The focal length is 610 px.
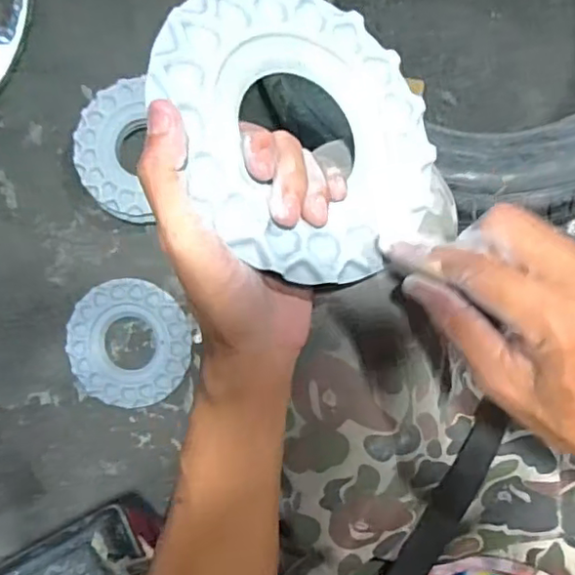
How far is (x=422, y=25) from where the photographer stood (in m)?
0.799

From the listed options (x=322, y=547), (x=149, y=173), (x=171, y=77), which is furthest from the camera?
(x=322, y=547)

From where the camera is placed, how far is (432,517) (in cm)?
39.2

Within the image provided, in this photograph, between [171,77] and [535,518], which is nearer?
[171,77]

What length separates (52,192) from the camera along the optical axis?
2.780 ft

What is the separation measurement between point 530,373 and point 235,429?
150 mm

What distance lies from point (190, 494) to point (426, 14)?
27.19 inches

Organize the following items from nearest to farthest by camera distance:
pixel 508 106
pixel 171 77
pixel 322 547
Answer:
pixel 171 77, pixel 322 547, pixel 508 106

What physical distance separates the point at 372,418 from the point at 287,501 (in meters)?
0.076

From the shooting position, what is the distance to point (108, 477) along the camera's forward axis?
0.791 m

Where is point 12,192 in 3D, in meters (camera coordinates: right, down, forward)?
(-0.377, -0.124, 0.858)

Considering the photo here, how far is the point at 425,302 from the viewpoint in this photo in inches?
12.05

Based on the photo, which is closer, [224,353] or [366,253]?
[224,353]

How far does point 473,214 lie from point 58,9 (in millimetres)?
615

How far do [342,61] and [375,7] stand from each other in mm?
502

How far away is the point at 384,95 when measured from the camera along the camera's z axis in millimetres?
365

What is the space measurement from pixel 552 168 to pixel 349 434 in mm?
366

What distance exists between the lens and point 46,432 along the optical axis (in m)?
0.829

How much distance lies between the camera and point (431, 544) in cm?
38.3

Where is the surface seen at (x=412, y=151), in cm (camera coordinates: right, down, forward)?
(7.3, -7.6, 36.3)

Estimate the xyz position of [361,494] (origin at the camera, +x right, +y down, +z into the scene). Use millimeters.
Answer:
(47, 130, 365)

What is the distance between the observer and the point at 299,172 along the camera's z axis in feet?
1.029
